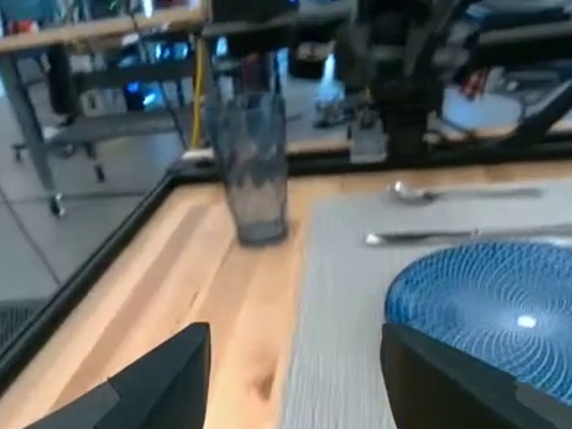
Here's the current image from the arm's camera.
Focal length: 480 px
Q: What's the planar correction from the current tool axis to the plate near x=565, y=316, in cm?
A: 22.9 centimetres right / 10.7 centimetres down
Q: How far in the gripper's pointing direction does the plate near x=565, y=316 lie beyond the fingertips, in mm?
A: 232 millimetres
